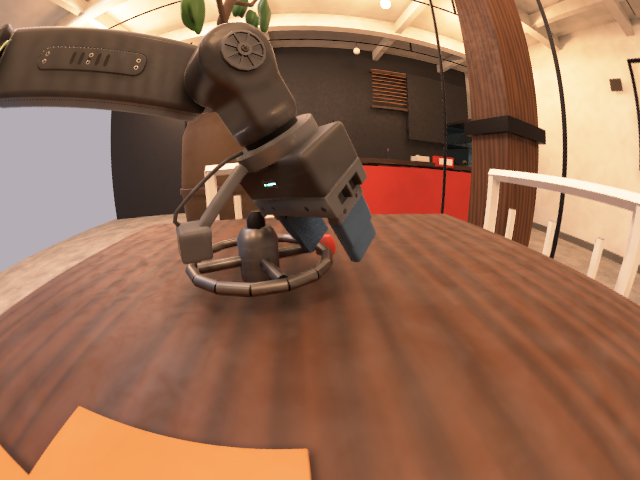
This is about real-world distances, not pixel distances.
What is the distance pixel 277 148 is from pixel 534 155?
1797 millimetres

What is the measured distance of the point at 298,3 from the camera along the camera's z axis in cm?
269.8

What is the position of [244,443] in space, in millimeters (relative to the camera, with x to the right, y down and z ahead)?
(-37, 99, 86)

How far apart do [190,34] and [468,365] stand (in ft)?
17.461

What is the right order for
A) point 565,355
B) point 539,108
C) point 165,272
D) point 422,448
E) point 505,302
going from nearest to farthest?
point 422,448 → point 565,355 → point 505,302 → point 165,272 → point 539,108

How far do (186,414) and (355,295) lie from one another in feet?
0.587

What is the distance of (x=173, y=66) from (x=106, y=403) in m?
0.247

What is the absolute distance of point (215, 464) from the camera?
68mm

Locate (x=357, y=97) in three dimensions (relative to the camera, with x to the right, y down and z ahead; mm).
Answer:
(855, -3251, 4883)

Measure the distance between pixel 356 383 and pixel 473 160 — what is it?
70.47 inches

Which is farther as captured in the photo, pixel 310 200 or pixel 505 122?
pixel 505 122

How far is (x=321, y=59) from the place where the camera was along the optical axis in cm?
453.3

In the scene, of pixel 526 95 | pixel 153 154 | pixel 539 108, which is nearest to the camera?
pixel 526 95

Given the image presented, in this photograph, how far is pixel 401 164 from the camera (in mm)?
3190

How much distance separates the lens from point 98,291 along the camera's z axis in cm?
21.2

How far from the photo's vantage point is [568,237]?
8.845 ft

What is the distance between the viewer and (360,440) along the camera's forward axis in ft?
0.294

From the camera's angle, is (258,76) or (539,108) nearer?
(258,76)

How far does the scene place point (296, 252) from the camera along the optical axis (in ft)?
0.902

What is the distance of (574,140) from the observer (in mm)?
2272

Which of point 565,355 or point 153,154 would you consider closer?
point 565,355

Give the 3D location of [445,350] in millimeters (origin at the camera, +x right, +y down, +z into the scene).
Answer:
(90, 79, 147)

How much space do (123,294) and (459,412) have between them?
0.328 m
